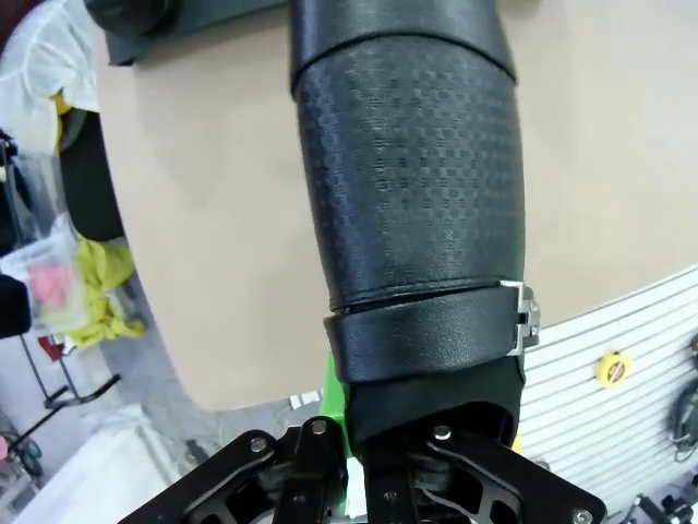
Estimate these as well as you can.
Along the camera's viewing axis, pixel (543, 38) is 33 centimeters out.
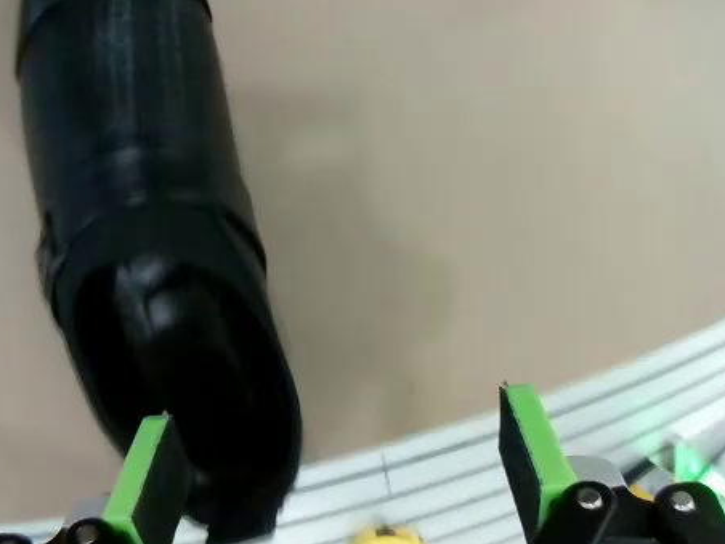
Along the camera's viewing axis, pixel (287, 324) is 27 centimeters out.
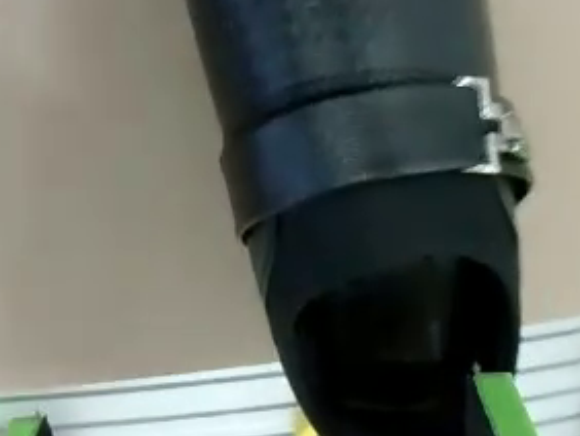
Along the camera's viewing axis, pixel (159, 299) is 28 centimeters out.
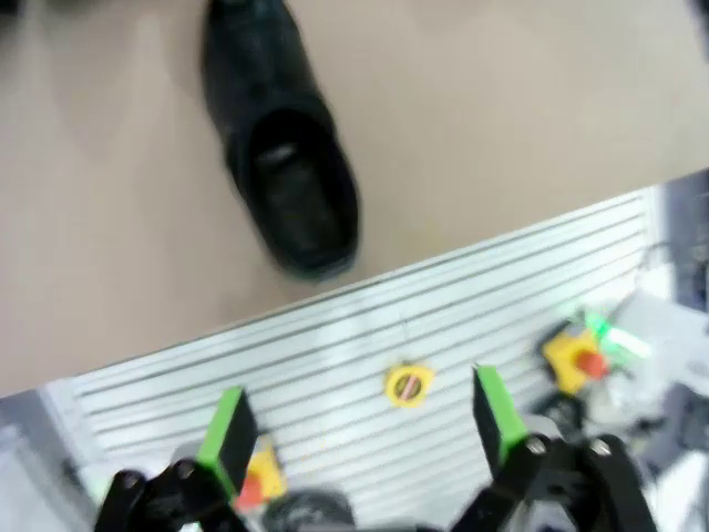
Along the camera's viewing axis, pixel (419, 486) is 58 centimeters out.
